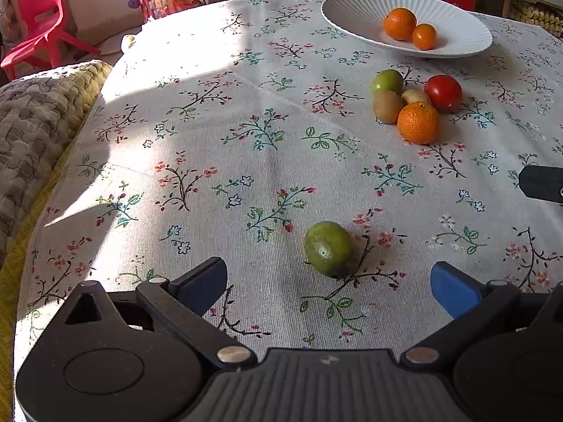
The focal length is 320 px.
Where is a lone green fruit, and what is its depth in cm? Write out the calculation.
Pixel: (330, 249)
Opposite edges: (316, 271), (346, 230)
Span in pixels = sqrt((346 - 316)^2 + (271 - 230)^2) = 51 px
Physical span: about 2.7 cm
Depth = focal length * physical span / span in pixels = 320 * 2.7 / 51 = 16.9 cm
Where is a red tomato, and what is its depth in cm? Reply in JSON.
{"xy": [443, 92], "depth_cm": 26.3}
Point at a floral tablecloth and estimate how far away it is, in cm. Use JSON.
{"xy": [210, 152], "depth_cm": 23.6}
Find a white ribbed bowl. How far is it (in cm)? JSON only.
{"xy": [352, 19], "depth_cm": 35.9}
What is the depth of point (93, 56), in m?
1.048
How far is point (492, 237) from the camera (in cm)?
19.3
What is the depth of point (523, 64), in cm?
37.4
